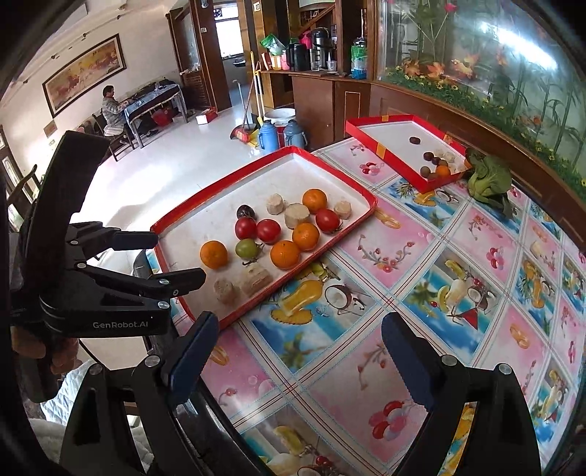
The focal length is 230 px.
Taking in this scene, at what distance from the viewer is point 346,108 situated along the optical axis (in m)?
1.287

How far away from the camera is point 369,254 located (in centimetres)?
29.1

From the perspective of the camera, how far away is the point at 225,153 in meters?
1.988

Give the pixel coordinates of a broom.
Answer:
(242, 132)

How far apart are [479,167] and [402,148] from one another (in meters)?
0.187

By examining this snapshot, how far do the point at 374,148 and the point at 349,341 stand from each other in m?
0.387

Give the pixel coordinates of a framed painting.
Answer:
(86, 73)

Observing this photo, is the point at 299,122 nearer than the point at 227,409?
No

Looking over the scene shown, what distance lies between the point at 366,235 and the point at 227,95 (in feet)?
12.414

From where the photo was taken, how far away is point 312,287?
26.8 centimetres

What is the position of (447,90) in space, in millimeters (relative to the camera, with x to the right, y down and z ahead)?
(814, -882, 792)

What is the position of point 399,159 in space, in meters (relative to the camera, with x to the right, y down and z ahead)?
(0.190, -0.175, 0.373)

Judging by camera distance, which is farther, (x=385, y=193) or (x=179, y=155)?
(x=179, y=155)

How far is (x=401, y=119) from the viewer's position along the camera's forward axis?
0.520 metres

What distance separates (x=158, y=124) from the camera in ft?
9.423

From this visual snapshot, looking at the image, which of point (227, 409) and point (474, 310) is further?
point (474, 310)

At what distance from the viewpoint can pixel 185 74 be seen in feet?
8.867

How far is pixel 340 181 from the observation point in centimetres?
35.5

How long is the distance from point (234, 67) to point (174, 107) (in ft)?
4.496

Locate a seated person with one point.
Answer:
(112, 109)
